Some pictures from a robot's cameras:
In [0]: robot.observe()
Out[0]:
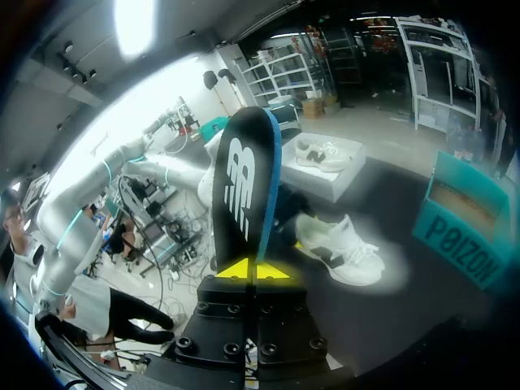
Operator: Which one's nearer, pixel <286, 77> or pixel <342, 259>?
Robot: pixel <342, 259>
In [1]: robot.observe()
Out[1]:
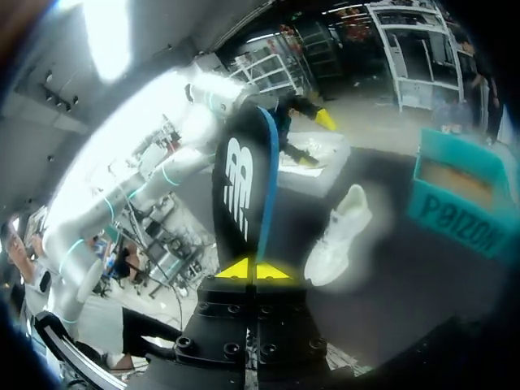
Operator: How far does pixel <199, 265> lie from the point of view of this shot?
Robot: 1.751 metres
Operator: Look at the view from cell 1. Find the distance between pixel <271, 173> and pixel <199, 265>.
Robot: 1.937 metres
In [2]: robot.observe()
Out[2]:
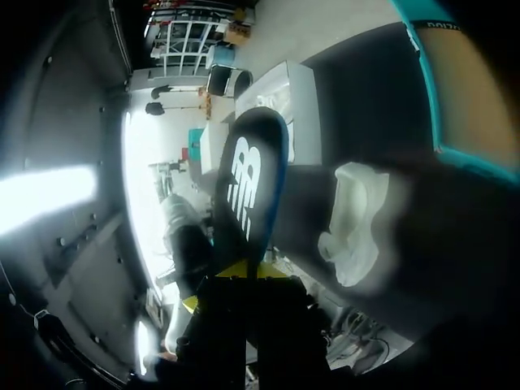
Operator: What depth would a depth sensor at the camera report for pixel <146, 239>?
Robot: 3.864 metres
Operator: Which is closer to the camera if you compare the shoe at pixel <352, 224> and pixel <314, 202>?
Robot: the shoe at pixel <352, 224>
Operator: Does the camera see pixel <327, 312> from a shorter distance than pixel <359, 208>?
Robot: no
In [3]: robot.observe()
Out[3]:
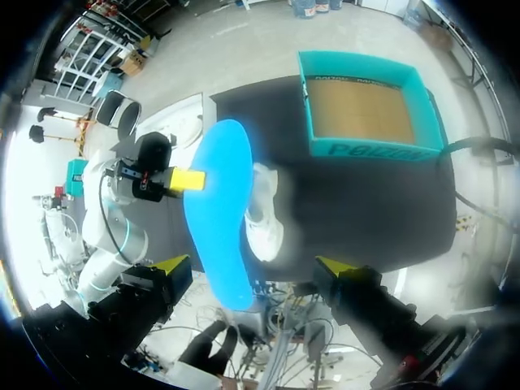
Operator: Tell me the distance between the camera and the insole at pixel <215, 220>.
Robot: 0.188 metres
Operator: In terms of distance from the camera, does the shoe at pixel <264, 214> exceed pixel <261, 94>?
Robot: no
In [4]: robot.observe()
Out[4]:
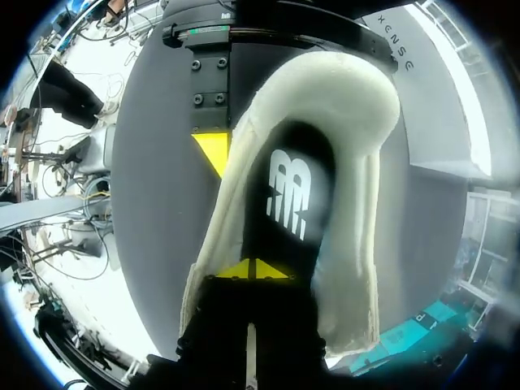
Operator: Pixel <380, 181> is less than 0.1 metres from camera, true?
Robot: no
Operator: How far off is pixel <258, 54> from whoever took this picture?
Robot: 0.139 metres
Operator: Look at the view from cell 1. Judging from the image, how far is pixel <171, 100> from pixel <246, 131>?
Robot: 4.718 metres
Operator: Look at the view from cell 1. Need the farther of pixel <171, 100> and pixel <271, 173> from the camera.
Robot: pixel <171, 100>
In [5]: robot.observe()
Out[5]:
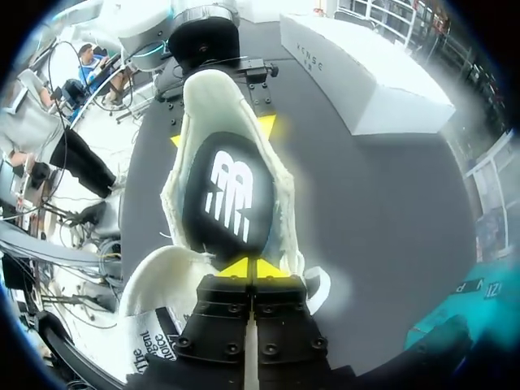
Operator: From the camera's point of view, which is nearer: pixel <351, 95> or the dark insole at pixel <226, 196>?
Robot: the dark insole at pixel <226, 196>
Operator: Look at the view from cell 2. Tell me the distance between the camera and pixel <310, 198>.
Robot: 0.494 metres
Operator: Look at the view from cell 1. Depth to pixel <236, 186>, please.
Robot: 0.146 metres
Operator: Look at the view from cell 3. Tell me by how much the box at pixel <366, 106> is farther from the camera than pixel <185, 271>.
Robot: 0.323 metres
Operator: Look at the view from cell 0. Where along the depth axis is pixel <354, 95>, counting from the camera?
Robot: 3.382 metres
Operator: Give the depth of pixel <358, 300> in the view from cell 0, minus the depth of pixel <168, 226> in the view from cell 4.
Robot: 0.165 metres
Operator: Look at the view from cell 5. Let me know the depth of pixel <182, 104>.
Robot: 0.161 metres
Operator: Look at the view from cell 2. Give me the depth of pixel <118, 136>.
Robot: 3.226 metres
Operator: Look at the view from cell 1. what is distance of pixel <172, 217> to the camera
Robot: 2.962 metres
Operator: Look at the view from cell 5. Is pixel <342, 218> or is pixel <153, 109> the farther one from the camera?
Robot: pixel <153, 109>
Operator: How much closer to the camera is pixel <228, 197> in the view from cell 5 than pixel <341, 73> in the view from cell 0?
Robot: 3.507 metres
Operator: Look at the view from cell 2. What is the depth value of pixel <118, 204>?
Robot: 3.512 metres
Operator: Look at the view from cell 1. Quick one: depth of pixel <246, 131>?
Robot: 0.133 metres
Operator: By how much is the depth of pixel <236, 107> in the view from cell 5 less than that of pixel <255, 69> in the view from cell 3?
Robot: 1.175 metres
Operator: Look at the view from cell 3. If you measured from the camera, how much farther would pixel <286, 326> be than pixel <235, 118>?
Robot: 0.432 metres
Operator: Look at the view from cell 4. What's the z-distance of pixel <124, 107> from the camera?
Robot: 0.143 metres
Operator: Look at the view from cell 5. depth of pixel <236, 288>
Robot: 0.077 metres
